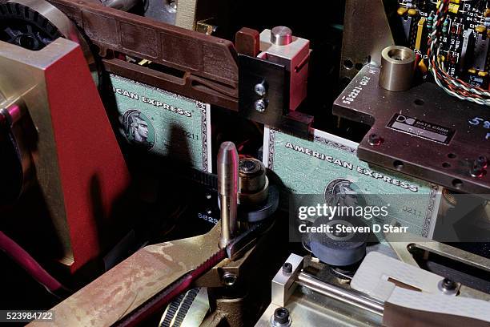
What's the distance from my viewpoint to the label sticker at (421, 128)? 47.8 centimeters
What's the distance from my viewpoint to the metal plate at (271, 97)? 49.2 centimeters
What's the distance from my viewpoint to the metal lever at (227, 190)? 47.2 centimeters
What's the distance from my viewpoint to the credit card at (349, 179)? 50.4 centimeters
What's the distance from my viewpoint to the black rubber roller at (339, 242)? 49.0 centimeters
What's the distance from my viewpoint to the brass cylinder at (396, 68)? 49.0 centimeters
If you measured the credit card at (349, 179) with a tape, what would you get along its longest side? 8.5 centimeters
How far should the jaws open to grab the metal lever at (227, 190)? 0.8 centimeters
